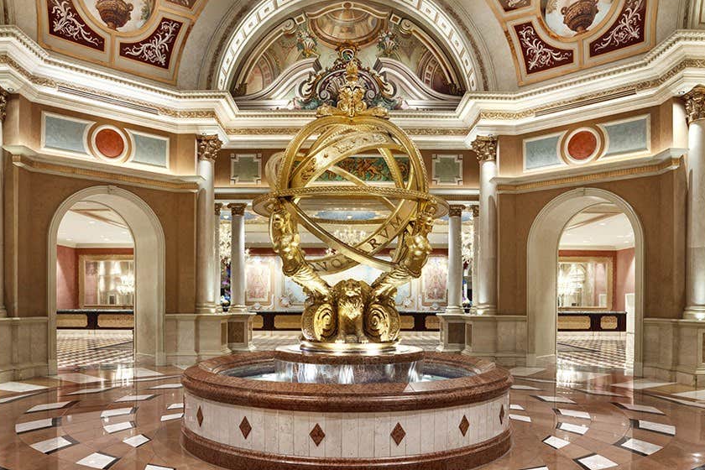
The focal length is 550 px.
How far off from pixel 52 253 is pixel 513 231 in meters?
8.97

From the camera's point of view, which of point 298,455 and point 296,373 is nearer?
point 298,455

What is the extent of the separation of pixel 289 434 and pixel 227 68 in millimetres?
9757

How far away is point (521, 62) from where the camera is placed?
11.8m

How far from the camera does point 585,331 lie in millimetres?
22103

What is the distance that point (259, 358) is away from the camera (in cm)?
687

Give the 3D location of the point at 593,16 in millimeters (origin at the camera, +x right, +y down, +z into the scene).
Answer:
(4639, -4204, 10777)

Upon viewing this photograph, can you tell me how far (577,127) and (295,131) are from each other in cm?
605

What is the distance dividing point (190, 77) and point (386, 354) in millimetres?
8609

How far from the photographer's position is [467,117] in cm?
1252

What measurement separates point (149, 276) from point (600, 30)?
10166 millimetres

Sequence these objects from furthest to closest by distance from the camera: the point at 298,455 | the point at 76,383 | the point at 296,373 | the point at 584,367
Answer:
1. the point at 584,367
2. the point at 76,383
3. the point at 296,373
4. the point at 298,455

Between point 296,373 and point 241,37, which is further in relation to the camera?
point 241,37

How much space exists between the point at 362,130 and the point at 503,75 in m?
7.01

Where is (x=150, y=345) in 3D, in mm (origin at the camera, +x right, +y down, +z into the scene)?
(-4149, 2269, 11325)

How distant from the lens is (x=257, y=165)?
1287 cm

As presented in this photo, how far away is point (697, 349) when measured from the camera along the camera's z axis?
893 cm

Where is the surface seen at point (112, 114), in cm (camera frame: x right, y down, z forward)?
(-468, -235, 1077)

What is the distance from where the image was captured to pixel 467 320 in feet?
39.1

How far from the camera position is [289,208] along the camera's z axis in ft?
19.2

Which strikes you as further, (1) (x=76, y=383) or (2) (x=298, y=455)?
(1) (x=76, y=383)

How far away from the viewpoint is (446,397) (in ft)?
14.4

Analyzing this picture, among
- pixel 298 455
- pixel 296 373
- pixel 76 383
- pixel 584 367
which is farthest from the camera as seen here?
pixel 584 367
